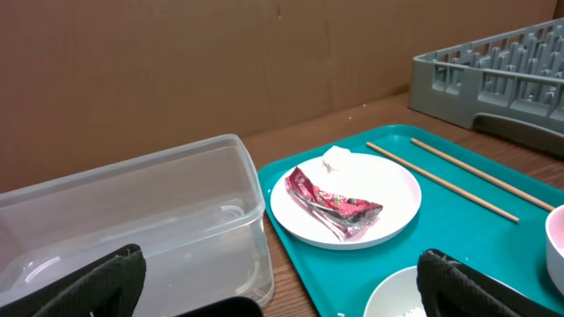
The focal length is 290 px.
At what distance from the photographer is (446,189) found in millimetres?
367

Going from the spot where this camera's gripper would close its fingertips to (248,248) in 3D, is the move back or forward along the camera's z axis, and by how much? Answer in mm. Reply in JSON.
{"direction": "forward", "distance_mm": 144}

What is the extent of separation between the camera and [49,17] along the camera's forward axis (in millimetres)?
446

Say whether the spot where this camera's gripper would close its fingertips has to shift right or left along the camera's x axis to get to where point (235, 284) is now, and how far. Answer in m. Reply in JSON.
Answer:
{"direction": "left", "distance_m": 0.041}

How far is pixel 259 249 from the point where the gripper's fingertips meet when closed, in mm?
157

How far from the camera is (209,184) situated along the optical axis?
1.300ft

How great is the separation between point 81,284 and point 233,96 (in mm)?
544

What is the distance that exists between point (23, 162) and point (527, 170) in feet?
2.693

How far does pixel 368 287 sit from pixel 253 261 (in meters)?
0.111

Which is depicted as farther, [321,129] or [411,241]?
[321,129]

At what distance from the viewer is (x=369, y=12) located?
1.969 ft

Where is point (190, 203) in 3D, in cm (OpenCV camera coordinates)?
(-13.0, 6.3, 40.2)

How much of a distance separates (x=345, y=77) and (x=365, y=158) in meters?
0.285

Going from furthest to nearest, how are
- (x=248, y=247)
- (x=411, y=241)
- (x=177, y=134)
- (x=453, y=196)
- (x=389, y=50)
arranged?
(x=389, y=50) → (x=177, y=134) → (x=453, y=196) → (x=411, y=241) → (x=248, y=247)

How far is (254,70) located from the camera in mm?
573

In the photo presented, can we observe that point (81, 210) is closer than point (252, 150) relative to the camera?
Yes

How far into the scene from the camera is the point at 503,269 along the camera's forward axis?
0.849 ft

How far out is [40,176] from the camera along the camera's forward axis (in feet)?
1.783

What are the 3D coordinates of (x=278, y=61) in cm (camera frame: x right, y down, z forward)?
(-0.8, -20.0, 58.1)

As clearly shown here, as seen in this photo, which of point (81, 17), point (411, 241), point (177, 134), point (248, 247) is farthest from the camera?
point (177, 134)

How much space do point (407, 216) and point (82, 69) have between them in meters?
0.559

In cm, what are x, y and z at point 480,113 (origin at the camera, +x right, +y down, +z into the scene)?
(32.7, -7.6, 46.8)

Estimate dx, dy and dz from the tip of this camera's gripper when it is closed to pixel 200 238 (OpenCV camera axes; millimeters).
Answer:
(-62, 26, 122)

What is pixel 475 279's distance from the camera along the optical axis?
0.232ft

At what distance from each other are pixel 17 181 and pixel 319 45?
646 millimetres

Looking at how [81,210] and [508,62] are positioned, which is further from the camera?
[508,62]

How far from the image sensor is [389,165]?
1.319ft
